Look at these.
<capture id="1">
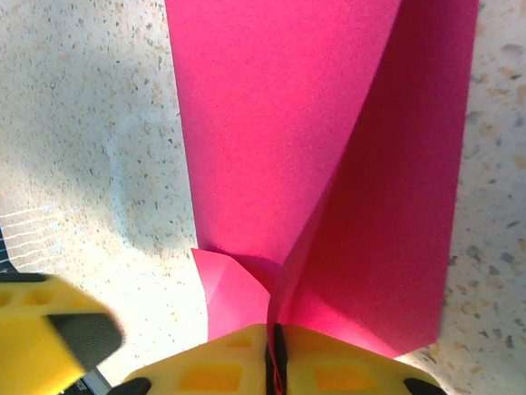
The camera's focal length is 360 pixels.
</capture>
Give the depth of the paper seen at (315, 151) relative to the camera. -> Roughly 94 millimetres.
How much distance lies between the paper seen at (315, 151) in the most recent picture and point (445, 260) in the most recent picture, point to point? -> Roughly 41 millimetres.
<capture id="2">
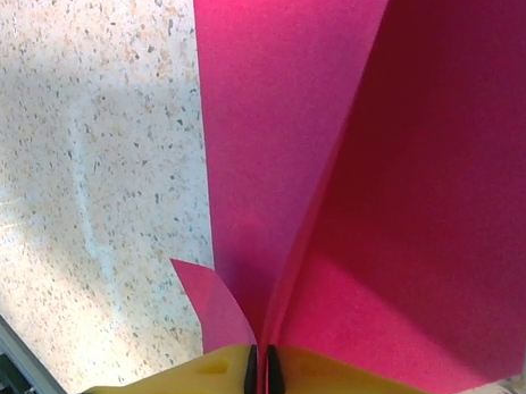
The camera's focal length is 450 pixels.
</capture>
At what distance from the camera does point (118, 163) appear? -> Roughly 182 millimetres.
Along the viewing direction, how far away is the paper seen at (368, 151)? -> Roughly 99 millimetres.
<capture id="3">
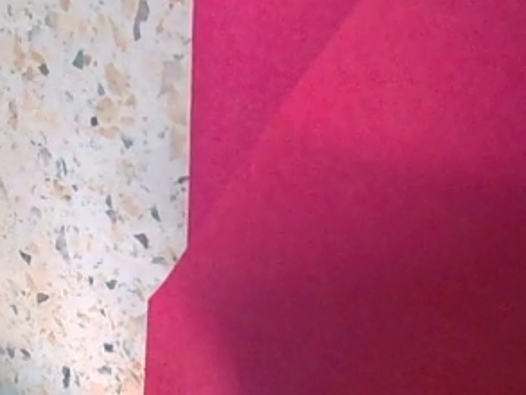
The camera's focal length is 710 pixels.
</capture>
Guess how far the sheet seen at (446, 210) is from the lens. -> Roughly 66 millimetres.
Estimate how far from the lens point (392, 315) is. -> Roughly 71 millimetres.
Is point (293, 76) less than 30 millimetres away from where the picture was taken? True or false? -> False.
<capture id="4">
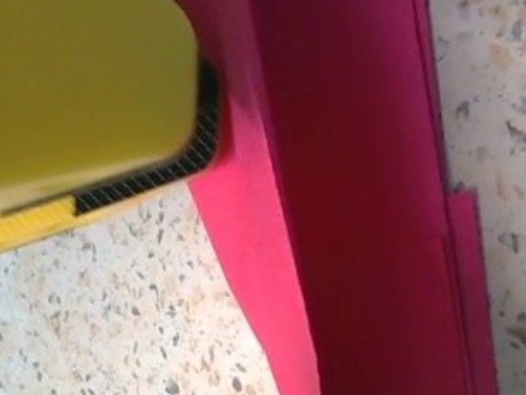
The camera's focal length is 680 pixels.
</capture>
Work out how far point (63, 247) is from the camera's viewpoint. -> Roughly 177 millimetres.
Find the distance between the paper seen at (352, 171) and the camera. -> Roughly 99 millimetres.
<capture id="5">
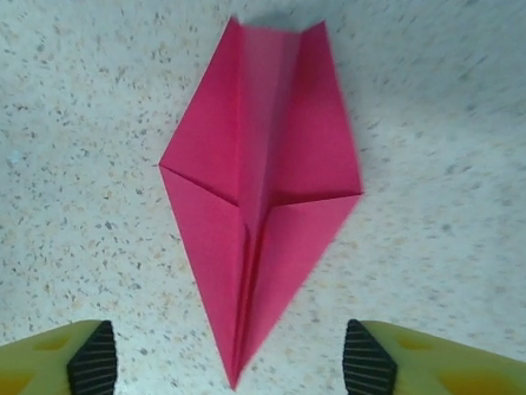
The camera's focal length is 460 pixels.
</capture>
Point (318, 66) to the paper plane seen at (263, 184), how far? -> Roughly 75 millimetres.
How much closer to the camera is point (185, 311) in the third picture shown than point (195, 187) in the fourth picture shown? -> 42 millimetres.
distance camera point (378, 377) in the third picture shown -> Roughly 73 millimetres.
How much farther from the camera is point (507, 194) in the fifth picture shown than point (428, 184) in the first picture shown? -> 187 millimetres.
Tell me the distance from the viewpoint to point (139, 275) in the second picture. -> Roughly 194 millimetres.
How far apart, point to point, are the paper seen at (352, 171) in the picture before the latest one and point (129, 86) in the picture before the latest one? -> Roughly 41 millimetres.
